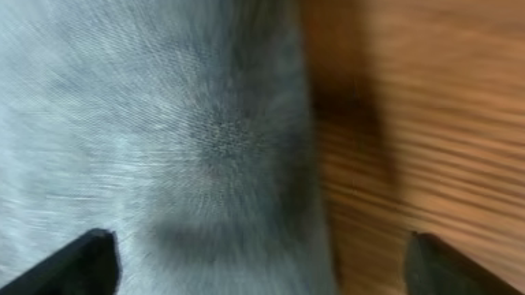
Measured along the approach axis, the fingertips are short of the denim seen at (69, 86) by 58 millimeters.
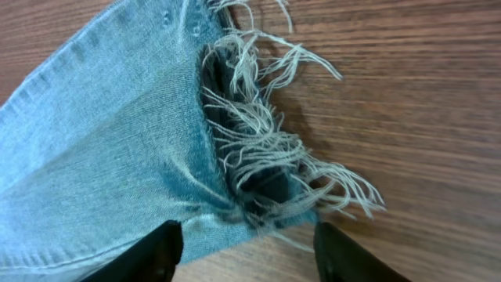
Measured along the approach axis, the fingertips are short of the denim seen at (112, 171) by 47 millimeters.
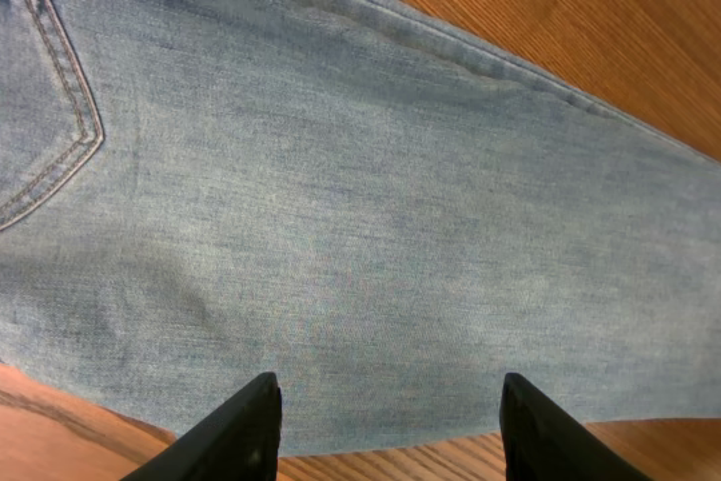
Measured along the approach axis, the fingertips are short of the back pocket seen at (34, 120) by 122 millimeters.
